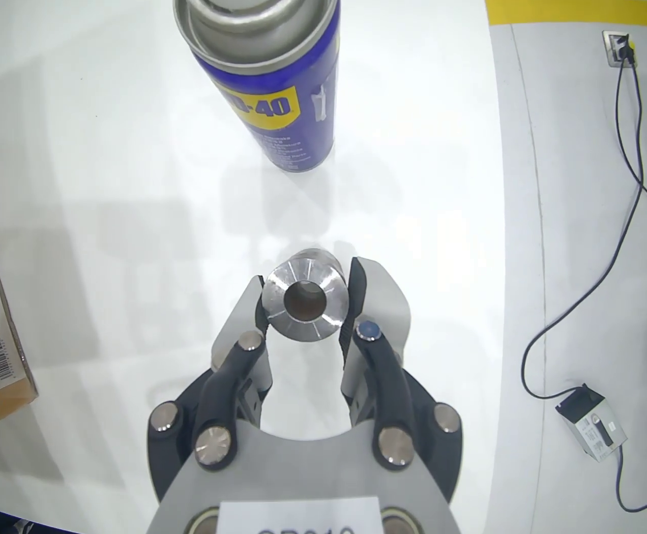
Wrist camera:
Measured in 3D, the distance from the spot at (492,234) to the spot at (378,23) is 14.5 centimetres.
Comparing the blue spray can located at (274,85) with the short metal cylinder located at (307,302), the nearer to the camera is the blue spray can.
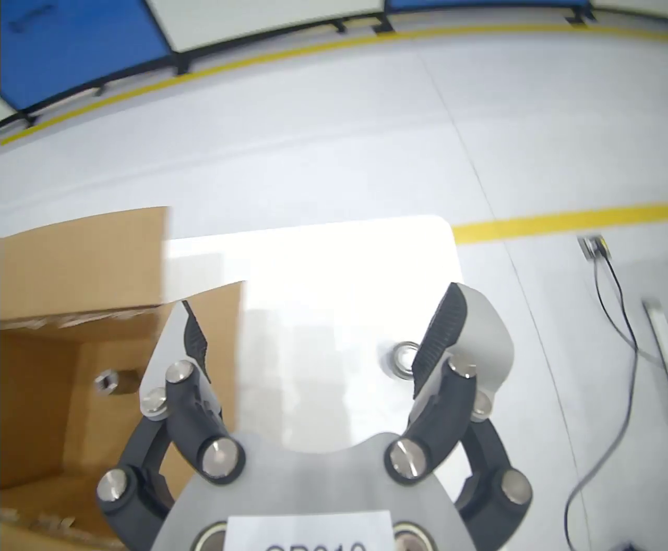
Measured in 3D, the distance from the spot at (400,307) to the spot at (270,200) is 101.6 centimetres.
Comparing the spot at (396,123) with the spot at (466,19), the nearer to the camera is the spot at (396,123).
